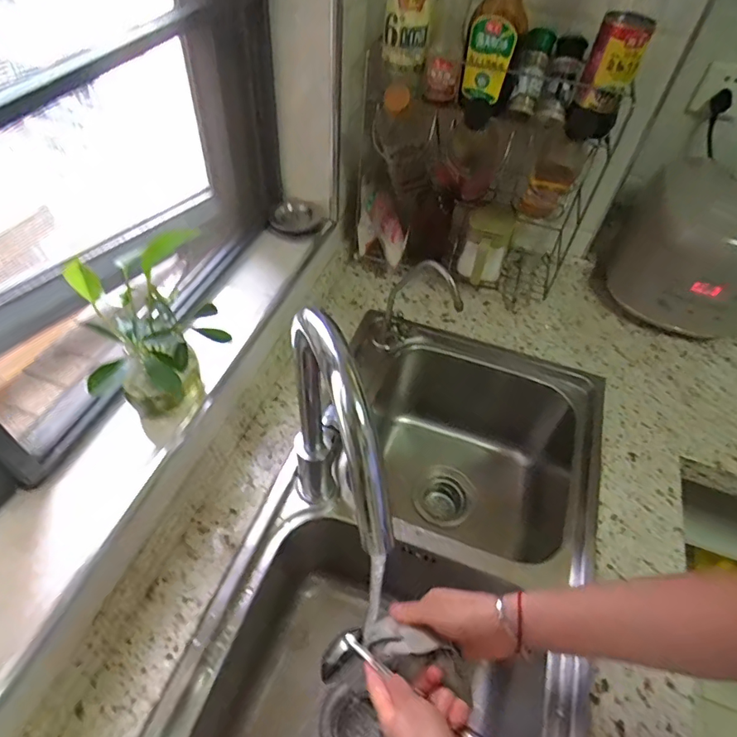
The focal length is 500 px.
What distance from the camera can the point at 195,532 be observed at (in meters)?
0.585

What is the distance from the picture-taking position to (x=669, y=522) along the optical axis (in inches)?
25.20

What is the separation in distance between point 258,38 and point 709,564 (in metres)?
1.282

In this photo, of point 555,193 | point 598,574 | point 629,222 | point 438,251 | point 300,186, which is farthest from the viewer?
point 629,222

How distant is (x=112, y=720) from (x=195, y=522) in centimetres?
19.8

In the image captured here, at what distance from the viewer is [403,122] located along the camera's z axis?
0.675 m

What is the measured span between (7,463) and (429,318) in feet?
2.012

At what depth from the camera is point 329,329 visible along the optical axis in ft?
1.105

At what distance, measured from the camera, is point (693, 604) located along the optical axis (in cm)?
37.6

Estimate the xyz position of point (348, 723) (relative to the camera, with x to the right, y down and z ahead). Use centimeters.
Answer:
(-2.8, 49.1, 68.2)

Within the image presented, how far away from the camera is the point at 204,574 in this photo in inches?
21.99

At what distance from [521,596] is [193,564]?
0.358 meters

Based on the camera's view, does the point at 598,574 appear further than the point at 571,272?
No

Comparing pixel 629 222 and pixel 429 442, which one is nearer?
pixel 429 442

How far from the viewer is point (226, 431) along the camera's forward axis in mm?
634

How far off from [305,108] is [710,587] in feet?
2.335

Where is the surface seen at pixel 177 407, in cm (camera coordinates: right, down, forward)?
(-21.9, 4.4, 56.6)

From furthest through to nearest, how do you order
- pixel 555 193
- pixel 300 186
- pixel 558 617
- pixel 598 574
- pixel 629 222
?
pixel 629 222, pixel 300 186, pixel 555 193, pixel 598 574, pixel 558 617

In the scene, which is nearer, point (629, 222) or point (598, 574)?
point (598, 574)

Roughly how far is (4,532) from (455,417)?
0.682 m

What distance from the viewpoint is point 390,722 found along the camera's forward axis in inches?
17.00

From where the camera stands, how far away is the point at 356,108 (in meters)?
0.725

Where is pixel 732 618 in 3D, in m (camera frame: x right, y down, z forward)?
(0.264, 0.182, 0.359)
